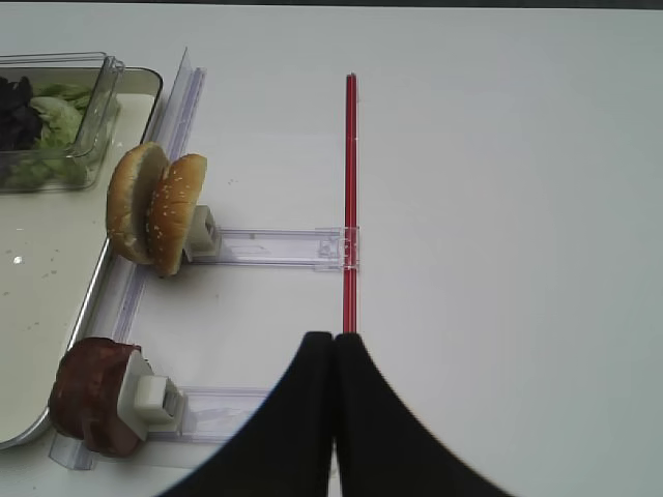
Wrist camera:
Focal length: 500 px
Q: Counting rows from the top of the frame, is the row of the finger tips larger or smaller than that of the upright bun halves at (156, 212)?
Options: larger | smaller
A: larger
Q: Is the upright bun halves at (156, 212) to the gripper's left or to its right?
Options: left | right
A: left
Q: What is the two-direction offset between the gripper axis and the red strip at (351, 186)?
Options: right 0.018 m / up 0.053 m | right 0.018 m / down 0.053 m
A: right 0.018 m / down 0.053 m
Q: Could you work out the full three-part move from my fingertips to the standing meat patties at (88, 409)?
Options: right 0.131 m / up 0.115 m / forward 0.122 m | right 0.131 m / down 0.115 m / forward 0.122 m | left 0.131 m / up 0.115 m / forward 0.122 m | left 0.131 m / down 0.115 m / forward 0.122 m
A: left 0.131 m / down 0.115 m / forward 0.122 m
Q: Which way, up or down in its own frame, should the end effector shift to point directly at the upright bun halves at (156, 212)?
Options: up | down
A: down
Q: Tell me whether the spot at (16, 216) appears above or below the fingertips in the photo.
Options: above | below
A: above
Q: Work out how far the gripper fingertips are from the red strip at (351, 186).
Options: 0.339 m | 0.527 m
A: 0.339 m
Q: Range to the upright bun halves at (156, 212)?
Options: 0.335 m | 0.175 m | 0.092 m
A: 0.335 m
